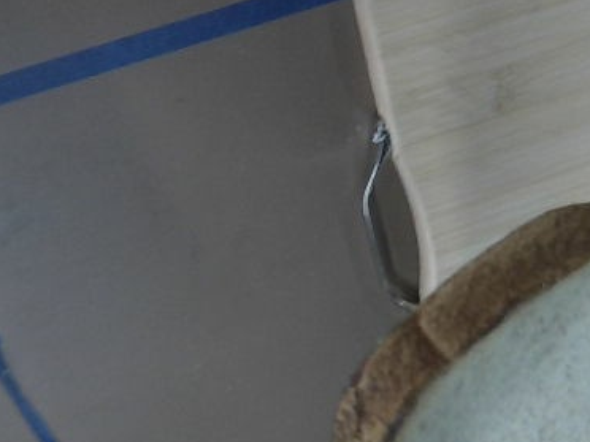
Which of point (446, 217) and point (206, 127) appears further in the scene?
point (446, 217)

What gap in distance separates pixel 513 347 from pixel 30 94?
9.17 inches

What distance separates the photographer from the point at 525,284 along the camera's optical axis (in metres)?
0.145

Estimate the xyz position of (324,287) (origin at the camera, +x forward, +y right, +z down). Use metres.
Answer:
(0.371, 0.015, 0.034)

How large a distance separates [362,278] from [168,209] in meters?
0.103

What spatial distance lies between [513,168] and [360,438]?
0.745ft

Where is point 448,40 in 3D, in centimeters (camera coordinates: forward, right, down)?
(31.2, 6.5, -7.6)

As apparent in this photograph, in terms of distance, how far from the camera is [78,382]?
370 millimetres

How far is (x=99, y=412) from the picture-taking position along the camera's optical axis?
38.0cm

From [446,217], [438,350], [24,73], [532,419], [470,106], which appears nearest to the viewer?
[438,350]

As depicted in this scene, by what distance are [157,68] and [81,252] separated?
0.092 metres

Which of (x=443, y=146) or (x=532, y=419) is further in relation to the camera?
(x=443, y=146)

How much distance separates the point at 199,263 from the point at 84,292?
0.054 m

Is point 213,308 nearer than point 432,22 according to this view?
No

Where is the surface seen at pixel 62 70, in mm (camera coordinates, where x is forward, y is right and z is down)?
(305, -93, -61)

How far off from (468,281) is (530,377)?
0.092 ft

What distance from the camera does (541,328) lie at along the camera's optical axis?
0.150m

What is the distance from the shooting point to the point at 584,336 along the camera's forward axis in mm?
162

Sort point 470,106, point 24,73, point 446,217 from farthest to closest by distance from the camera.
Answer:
point 446,217
point 470,106
point 24,73

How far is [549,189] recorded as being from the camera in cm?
35.0

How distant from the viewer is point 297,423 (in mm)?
406

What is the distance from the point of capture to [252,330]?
1.229 ft

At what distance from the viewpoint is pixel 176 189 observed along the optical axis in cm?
33.5
